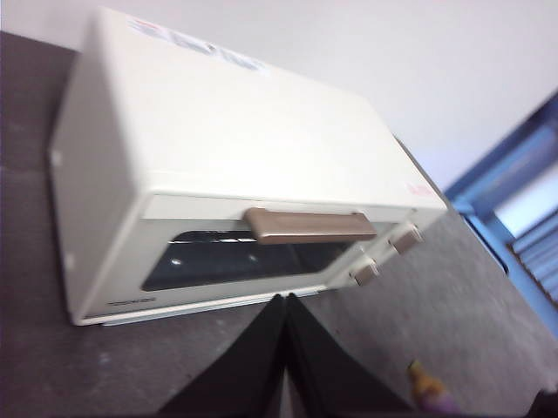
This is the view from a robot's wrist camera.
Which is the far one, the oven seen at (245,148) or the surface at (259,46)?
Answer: The surface at (259,46), I'd say.
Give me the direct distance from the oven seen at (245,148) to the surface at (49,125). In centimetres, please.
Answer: Around 32.8 centimetres, point to point.
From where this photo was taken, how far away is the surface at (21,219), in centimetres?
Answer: Estimated at 39.9 centimetres.
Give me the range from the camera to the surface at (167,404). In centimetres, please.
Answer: Around 7.1 centimetres.
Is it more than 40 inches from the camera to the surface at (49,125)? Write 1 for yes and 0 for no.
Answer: 0
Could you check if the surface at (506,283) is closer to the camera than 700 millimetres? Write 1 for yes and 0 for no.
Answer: 0
